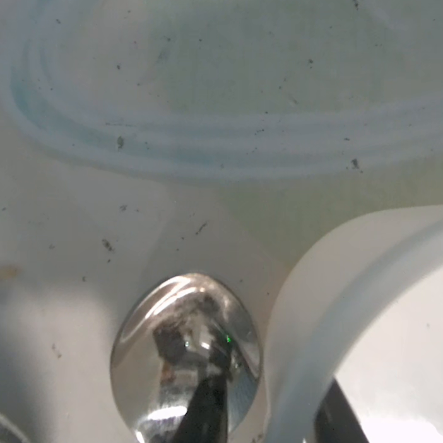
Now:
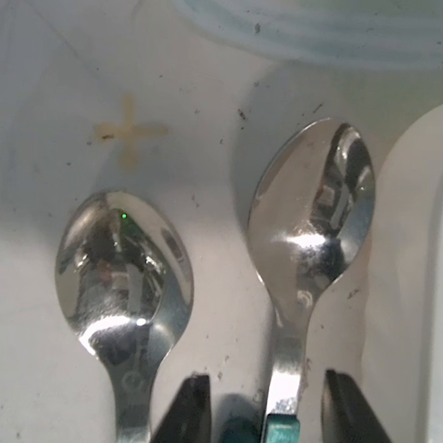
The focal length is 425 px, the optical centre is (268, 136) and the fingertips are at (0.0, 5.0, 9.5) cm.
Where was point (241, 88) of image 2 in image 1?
[104, 214]
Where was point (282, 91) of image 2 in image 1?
[155, 213]
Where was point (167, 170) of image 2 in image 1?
[19, 318]
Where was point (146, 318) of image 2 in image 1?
out of view
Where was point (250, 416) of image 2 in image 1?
out of view
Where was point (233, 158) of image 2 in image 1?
[99, 296]
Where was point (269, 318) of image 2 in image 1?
out of view
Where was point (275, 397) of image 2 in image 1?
out of view
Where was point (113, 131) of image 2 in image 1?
out of view
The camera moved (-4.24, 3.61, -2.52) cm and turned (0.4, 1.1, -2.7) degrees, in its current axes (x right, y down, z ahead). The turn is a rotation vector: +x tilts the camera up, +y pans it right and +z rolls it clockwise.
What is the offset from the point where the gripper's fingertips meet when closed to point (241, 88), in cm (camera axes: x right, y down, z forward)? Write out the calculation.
Same point in image 1: (104, 214)
Lens distortion: small
With the camera's turn undone = (104, 214) rotated by (-0.4, -1.1, 2.7) degrees = (91, 210)
Disparity in x = 91 - 241 = -150 px
Pixels from centre = 91 - 268 = -177 px
Depth = (focal length × move right - pixels from centre × move ahead) / disparity = (425 × (-4.24) - (-177) × (-2.52)) / (-150) = (-1802 - 446.04) / (-150) = -2248.04 / (-150) = 15.0 cm
Right of the camera = (x - centre x) × depth / focal length = (241 - 268) × 15.0 / 425 = -1.0 cm
Down from the camera = (y - centre y) × depth / focal length = (88 - 136) × 15.0 / 425 = -1.7 cm
From the fingertips = (right, down, depth) - fingertips = (-1.0, -1.7, 15.0) - (0.0, 5.0, 9.5) = (-1.0, -6.7, 5.5) cm
Is that point where the fingertips would close? no
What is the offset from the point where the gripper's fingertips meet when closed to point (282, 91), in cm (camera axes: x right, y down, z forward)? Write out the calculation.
Same point in image 1: (155, 213)
Lens distortion: small
With the camera's turn undone = (155, 213) rotated by (-0.4, -1.1, 2.7) degrees = (142, 211)
Disparity in x = 142 - 282 = -140 px
Pixels from centre = 142 - 268 = -126 px
Depth = (focal length × move right - pixels from centre × move ahead) / disparity = (425 × (-4.24) - (-126) × (-2.52)) / (-140) = (-1802 - 317.52) / (-140) = -2119.52 / (-140) = 15.1 cm
Right of the camera = (x - centre x) × depth / focal length = (282 - 268) × 15.1 / 425 = 0.5 cm
Down from the camera = (y - centre y) × depth / focal length = (91 - 136) × 15.1 / 425 = -1.6 cm
From the fingertips = (right, down, depth) - fingertips = (0.5, -1.6, 15.1) - (0.0, 5.0, 9.5) = (0.5, -6.6, 5.6) cm
Is that point where the fingertips would close? no
